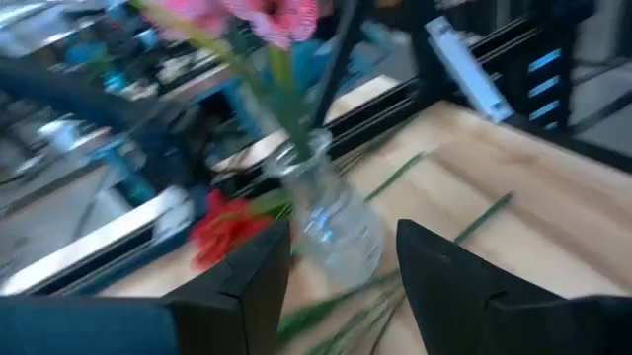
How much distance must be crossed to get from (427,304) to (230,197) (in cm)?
38.5

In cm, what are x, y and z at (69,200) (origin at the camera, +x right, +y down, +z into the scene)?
(-266.3, 21.6, 339.2)

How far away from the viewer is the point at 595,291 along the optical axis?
208 mm

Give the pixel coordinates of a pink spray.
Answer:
(272, 15)

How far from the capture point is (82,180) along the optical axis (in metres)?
3.730

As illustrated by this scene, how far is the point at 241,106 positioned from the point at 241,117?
57 millimetres

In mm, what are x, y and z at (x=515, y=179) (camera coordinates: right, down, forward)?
(188, -1, 302)

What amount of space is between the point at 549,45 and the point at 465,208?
352 mm

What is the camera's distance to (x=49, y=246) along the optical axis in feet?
8.980

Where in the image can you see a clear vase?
(336,222)

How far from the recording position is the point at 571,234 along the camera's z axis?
24.2 centimetres

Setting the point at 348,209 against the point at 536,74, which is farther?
the point at 536,74

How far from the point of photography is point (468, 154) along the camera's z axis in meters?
0.354

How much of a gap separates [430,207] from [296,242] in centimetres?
14.3

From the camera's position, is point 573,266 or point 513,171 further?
point 513,171

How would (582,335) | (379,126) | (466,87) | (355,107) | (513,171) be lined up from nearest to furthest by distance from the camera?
(582,335), (513,171), (466,87), (379,126), (355,107)

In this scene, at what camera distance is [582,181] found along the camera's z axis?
273mm

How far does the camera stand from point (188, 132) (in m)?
0.375

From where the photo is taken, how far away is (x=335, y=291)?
0.285m
